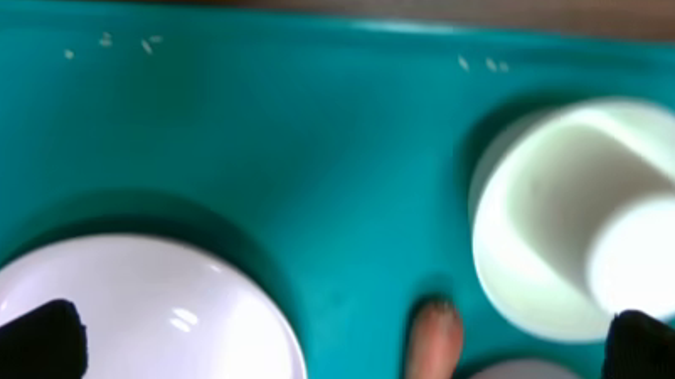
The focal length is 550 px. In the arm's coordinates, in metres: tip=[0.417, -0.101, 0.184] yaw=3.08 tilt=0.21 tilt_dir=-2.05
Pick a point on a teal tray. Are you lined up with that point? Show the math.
Teal tray: at (271, 138)
Where the gripper would land: (313, 110)
Error right in the picture ≈ -0.021 m
Error up in the picture ≈ -0.015 m
Picture right, in the arm's axes = (cos(yaw), sin(yaw)) = (cos(3.08), sin(3.08)) = (-0.998, 0.062)
Picture up, in the arm's axes = (-sin(yaw), cos(yaw)) = (-0.062, -0.998)
Move = error right × picture right + error up × picture up = -0.021 × (-0.998, 0.062) + (-0.015) × (-0.062, -0.998) = (0.022, 0.014) m
Target = tip + move = (0.417, -0.101) + (0.022, 0.014) = (0.439, -0.087) m
Distance to move = √(0.022² + 0.014²) = 0.026 m
Lined up (within 0.02 m)? 0.026 ≥ 0.02, so no
